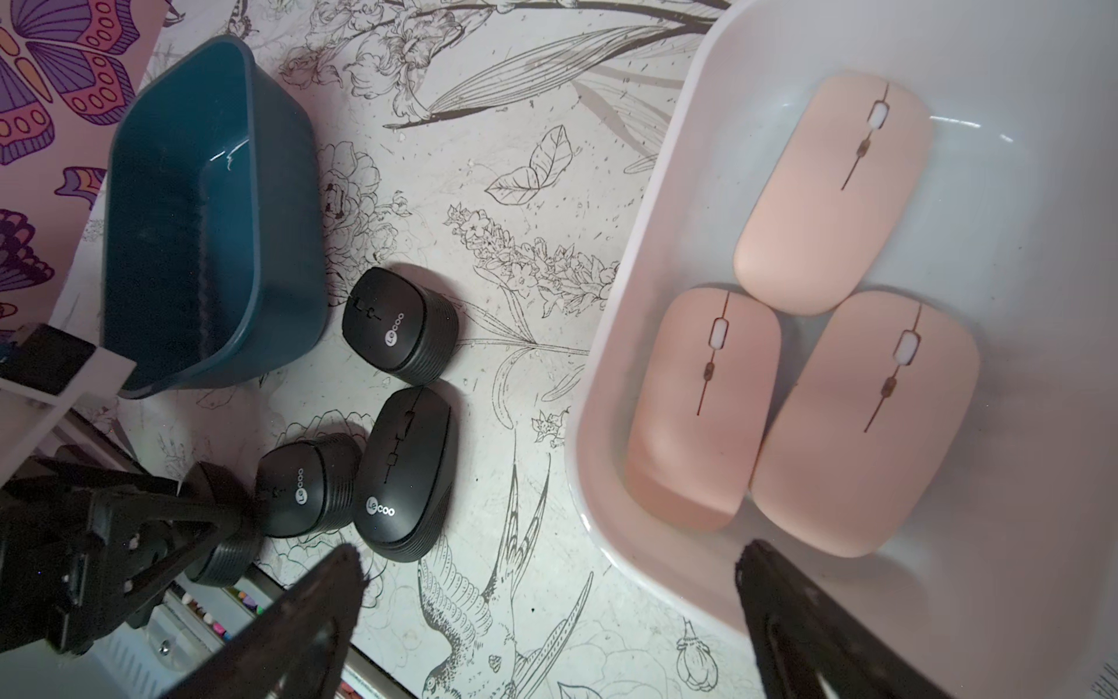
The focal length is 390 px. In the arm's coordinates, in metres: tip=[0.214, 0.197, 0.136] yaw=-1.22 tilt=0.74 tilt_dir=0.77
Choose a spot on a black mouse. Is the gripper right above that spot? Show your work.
Black mouse: pixel (405, 474)
Spot straight below the gripper: (612, 512)
Error right in the picture ≈ -0.126 m
Error up in the picture ≈ 0.007 m
Picture right, in the arm's axes = (cos(yaw), sin(yaw)) = (cos(-1.22), sin(-1.22)) = (0.344, -0.939)
Picture up, in the arm's axes = (-sin(yaw), cos(yaw)) = (0.939, 0.344)
Move = error right × picture right + error up × picture up = -0.126 × (0.344, -0.939) + 0.007 × (0.939, 0.344) = (-0.037, 0.121) m
Target = tip + move = (0.214, 0.197) + (-0.037, 0.121) = (0.177, 0.318) m
Length of the move = √((-0.037)² + 0.121²) = 0.127 m
Lined up (within 0.02 m)? 0.127 ≥ 0.02, so no
